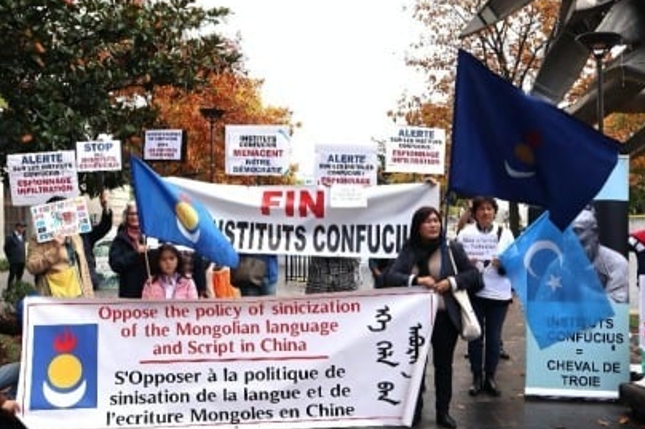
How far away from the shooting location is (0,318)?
637 cm

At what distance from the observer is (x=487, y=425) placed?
6191mm

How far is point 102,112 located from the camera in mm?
10496

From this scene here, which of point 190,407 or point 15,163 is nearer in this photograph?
point 190,407

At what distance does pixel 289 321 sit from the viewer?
5970 mm

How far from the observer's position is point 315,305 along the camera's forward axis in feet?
19.6

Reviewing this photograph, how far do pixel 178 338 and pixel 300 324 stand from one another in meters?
1.02

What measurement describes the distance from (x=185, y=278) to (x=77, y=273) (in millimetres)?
1548

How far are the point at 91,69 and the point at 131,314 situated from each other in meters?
5.46

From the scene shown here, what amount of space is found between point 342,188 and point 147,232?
6.22 feet

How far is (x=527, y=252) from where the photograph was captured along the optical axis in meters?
6.98

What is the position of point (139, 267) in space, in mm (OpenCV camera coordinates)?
(-1820, 527, 7280)

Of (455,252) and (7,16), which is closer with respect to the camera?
(455,252)

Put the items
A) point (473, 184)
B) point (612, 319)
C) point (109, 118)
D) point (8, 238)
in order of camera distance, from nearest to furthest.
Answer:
point (473, 184)
point (612, 319)
point (109, 118)
point (8, 238)

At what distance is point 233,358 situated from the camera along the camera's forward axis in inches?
235

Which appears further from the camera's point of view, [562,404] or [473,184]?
[562,404]

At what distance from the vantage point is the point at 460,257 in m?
6.12

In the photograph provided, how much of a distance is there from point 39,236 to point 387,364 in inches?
149

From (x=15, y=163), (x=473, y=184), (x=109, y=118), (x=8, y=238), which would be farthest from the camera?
(x=8, y=238)

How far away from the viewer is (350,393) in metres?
5.97

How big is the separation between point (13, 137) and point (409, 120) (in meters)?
18.8

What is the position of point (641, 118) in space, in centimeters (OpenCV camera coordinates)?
(1245, -374, 2781)

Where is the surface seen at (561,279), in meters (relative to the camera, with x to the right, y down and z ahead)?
(2.30, 0.63, 6.87)
